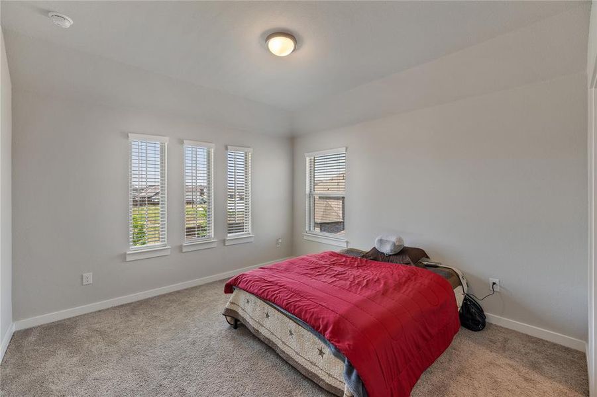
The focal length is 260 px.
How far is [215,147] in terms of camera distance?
12.9 ft

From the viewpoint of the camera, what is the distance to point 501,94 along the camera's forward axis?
2.65 m

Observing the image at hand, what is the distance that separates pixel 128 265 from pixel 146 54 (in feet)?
7.83

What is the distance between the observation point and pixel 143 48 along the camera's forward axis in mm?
2385

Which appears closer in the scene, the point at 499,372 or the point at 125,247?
the point at 499,372

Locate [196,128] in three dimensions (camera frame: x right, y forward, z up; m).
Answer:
(-1.44, 3.72, 1.00)

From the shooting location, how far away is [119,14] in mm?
1972

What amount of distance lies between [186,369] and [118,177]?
2295 millimetres

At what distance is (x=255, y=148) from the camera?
4410mm

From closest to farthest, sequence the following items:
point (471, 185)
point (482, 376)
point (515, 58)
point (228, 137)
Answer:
point (482, 376) → point (515, 58) → point (471, 185) → point (228, 137)

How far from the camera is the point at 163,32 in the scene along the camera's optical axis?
2.18 m

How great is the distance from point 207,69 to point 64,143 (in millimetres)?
1691

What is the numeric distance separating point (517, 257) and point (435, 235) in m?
0.78

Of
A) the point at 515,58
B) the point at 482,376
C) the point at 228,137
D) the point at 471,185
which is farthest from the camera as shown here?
the point at 228,137

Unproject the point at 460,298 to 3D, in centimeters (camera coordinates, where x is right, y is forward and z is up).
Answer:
(162, 263, -100)

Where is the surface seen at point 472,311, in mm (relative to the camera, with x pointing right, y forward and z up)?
(1733, 2621, -1130)

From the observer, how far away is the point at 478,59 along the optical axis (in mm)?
2377

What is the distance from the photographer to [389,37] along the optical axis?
2.22 metres

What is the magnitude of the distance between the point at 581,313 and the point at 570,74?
81.4 inches

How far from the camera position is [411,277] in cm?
246

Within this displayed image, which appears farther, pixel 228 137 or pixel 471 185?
pixel 228 137

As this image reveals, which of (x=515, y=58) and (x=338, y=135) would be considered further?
(x=338, y=135)

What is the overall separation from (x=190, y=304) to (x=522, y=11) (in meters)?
4.10
